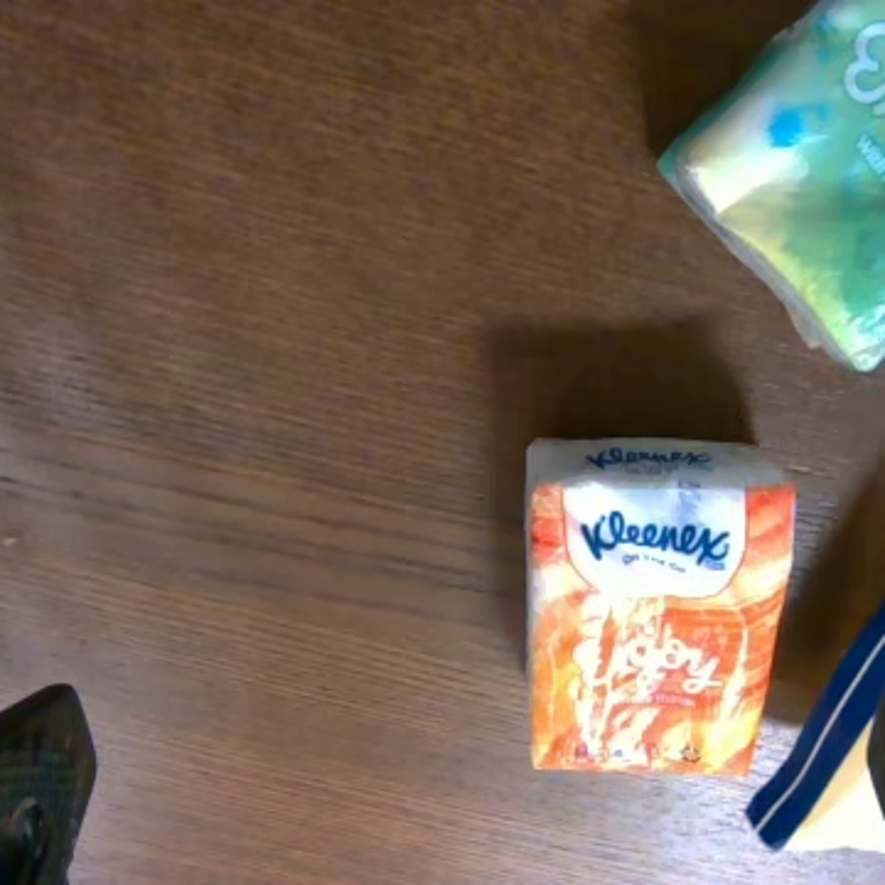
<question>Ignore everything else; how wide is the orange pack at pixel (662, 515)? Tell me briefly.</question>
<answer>For the orange pack at pixel (662, 515), the width is 5.0 centimetres.</answer>
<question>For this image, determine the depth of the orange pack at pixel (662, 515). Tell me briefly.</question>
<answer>From the viewpoint of this photo, the orange pack at pixel (662, 515) is 15.4 centimetres away.</answer>
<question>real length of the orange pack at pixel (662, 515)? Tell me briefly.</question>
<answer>Physically, the orange pack at pixel (662, 515) is about 7.4 centimetres in length.</answer>
